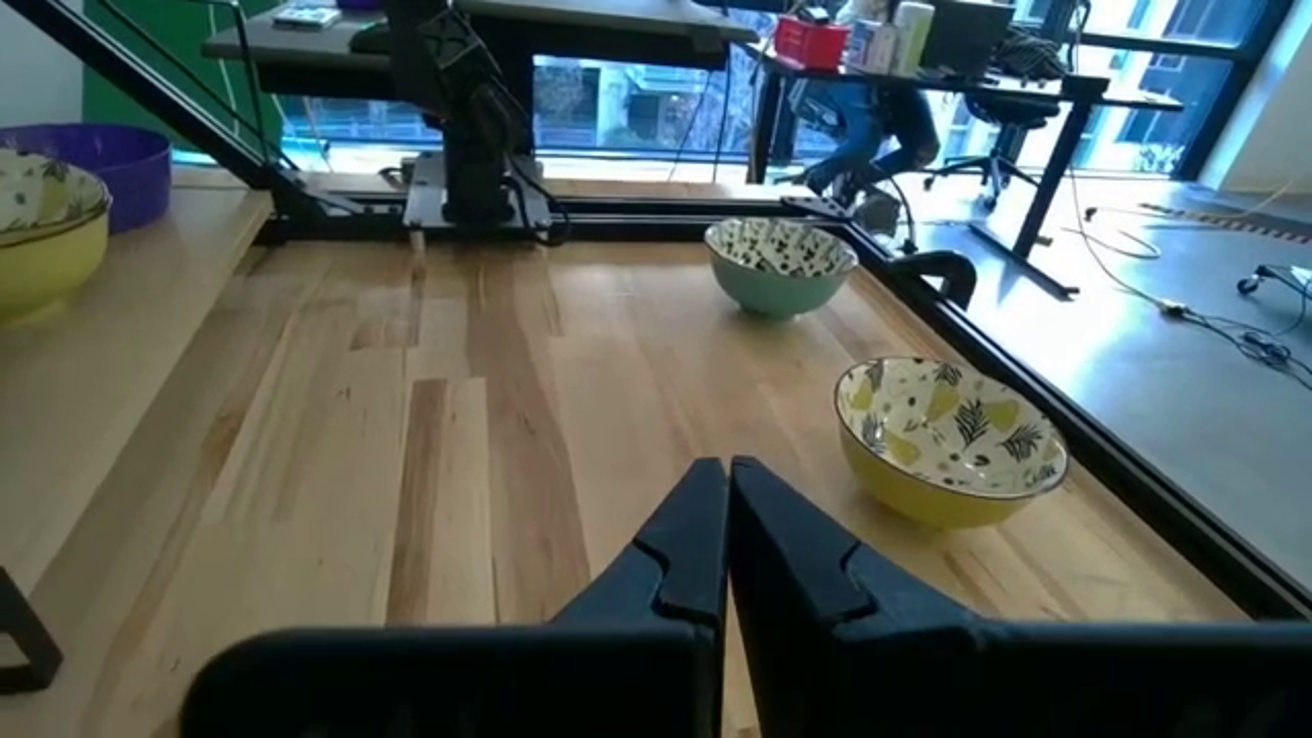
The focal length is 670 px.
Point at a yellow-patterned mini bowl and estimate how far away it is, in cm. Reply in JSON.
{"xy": [954, 449], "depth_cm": 39.3}
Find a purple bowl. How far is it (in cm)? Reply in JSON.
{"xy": [138, 177], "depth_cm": 43.0}
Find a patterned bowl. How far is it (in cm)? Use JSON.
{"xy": [52, 193], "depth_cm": 39.1}
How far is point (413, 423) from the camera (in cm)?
38.4
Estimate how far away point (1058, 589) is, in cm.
33.2
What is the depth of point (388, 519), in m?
0.322
